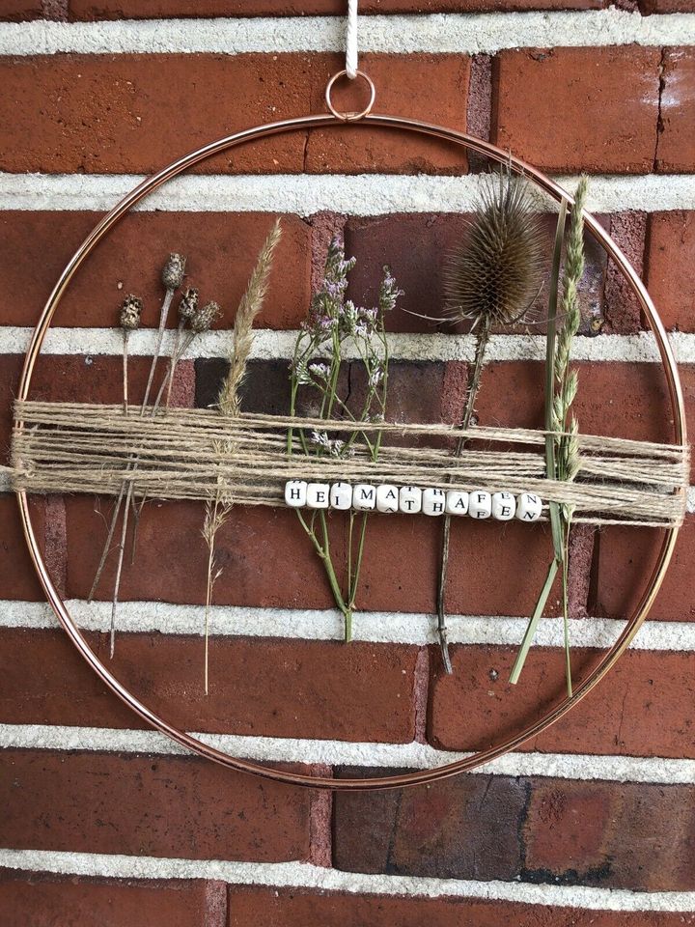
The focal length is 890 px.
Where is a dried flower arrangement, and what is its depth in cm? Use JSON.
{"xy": [330, 404], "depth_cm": 40.7}
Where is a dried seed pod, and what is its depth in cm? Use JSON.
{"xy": [497, 256], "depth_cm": 37.5}
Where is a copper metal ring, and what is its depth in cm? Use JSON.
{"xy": [73, 626], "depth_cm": 41.9}
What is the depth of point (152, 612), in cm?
43.2
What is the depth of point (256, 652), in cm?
42.9
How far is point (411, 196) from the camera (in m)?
0.410
